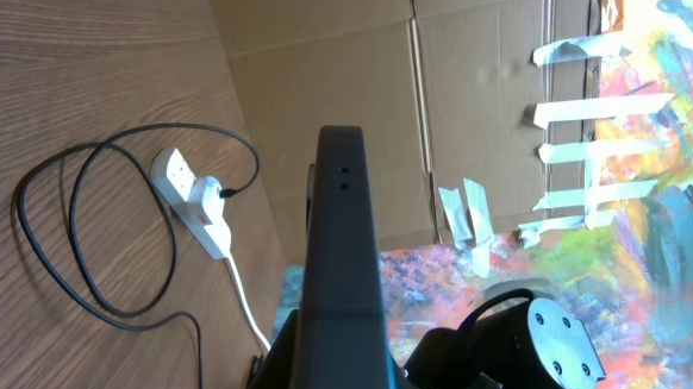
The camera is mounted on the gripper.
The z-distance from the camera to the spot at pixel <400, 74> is 36.6 inches.
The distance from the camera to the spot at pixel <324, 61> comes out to 35.9 inches.
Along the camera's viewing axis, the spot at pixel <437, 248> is 44.7 inches out.
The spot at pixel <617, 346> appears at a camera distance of 51.1 inches.
